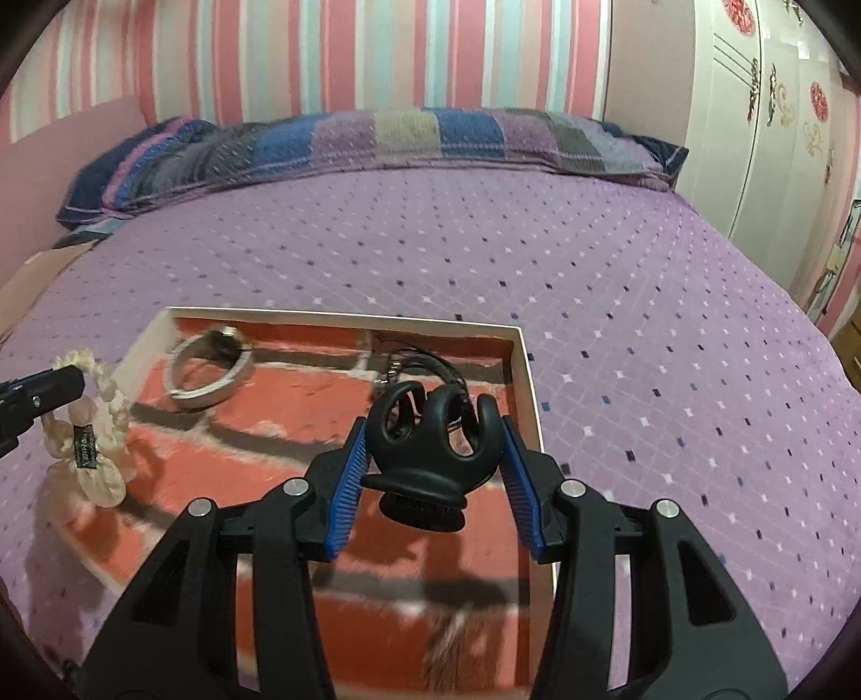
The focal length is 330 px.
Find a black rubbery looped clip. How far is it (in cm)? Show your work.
Position in the image: (431, 436)
Edges: (368, 452), (500, 461)
Apparent size = √((500 − 368)² + (461 − 452)²) = 132 px
Real size ≈ 4.0 cm
Depth = focal length × real size / apparent size = 330 × 4.0 / 132 = 10.0 cm
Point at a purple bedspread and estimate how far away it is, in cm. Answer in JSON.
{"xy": [646, 270], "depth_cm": 38.7}
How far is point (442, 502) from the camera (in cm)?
8.3
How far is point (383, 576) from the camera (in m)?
0.141
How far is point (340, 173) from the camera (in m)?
0.707
